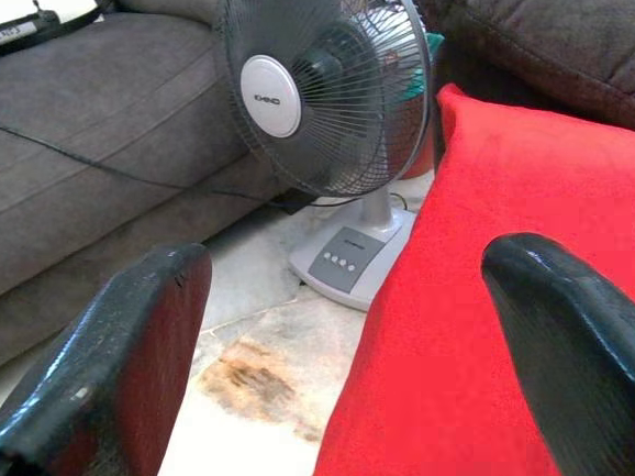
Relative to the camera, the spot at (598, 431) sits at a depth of 2.6 inches.
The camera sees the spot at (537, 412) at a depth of 3.2 inches.
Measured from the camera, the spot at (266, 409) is 26.3 inches away.
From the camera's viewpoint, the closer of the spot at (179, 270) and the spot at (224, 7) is the spot at (179, 270).
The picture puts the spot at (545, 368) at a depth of 3.1 inches.
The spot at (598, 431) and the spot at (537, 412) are 0.7 inches apart.
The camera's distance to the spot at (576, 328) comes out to 2.7 inches.
